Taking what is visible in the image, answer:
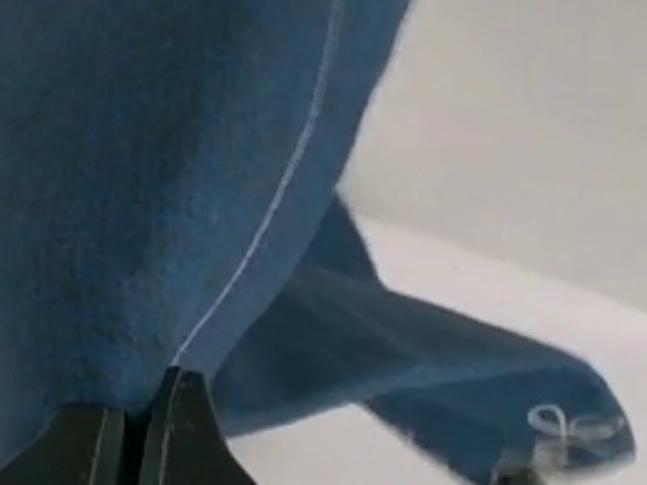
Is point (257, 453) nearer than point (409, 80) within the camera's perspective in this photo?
No

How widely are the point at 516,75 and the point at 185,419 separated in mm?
614

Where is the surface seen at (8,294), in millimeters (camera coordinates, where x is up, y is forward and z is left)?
(-8, 140, 47)

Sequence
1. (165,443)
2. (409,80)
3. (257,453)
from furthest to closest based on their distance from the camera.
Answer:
(257,453), (409,80), (165,443)

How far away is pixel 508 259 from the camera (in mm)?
1004

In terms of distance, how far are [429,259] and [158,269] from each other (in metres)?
0.90

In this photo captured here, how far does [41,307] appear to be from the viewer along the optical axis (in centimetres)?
13.6

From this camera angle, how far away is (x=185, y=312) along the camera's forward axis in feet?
0.48

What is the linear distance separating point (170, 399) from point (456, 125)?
69.5 cm

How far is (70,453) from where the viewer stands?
10.0 centimetres

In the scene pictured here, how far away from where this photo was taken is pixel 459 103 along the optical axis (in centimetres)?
76.1

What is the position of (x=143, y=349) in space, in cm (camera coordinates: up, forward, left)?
(-1.5, 13.4, 2.5)

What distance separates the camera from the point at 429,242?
40.78 inches

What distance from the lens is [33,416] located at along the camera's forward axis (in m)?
0.13

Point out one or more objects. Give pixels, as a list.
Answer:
- cloth (180,43)

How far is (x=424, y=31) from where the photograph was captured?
69.0cm

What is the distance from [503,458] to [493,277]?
1.864 feet
